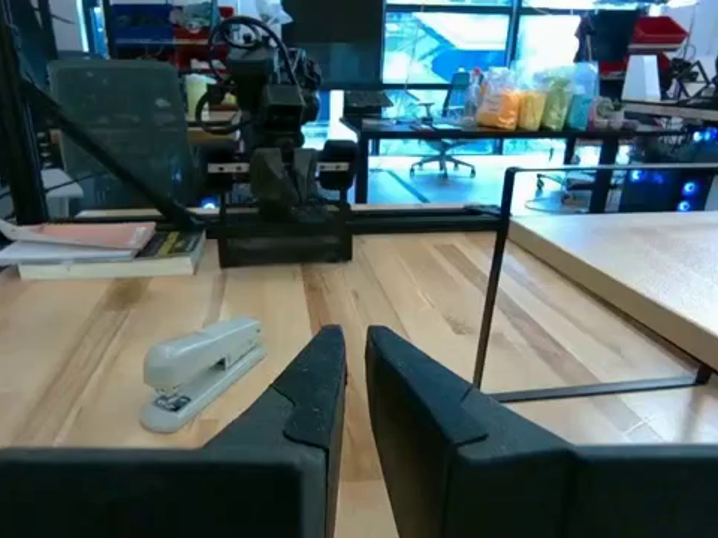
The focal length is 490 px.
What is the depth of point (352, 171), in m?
0.607
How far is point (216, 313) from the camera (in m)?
0.494
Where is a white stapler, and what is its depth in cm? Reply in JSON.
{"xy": [196, 363], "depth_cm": 36.1}
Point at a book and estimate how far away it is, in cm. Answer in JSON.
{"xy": [169, 256], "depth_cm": 59.9}
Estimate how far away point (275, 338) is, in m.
0.452
